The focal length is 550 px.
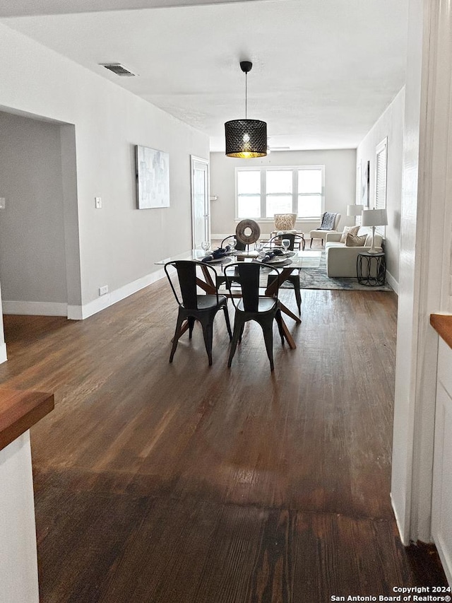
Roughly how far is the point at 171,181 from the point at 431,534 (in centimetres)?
778

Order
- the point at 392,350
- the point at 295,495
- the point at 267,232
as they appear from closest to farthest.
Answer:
the point at 295,495, the point at 392,350, the point at 267,232

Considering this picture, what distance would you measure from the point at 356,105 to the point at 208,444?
21.5ft

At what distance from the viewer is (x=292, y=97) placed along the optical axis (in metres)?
7.35

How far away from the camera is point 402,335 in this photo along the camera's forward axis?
2178 mm

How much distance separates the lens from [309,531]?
215 cm

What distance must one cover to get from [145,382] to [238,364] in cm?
79

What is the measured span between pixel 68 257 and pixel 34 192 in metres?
0.77

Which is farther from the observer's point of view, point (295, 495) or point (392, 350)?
point (392, 350)

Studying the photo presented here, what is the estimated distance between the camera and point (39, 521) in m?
2.23

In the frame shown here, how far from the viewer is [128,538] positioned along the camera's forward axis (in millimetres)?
2121

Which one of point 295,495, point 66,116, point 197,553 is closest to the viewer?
point 197,553

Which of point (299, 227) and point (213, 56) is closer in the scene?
point (213, 56)

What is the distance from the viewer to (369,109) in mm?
8391

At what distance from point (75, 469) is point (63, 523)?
46 centimetres

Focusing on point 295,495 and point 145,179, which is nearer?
point 295,495

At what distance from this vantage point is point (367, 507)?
7.55 feet

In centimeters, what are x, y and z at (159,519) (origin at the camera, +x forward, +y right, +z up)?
(224, -27, -89)

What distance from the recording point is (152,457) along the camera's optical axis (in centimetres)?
278

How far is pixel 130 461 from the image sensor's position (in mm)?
2732

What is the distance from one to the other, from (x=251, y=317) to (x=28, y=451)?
9.46ft

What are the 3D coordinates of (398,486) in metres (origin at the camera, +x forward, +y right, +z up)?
(2.17, 0.68, -0.72)

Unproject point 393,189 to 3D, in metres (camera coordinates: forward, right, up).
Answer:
(7.53, 2.29, 1.53)
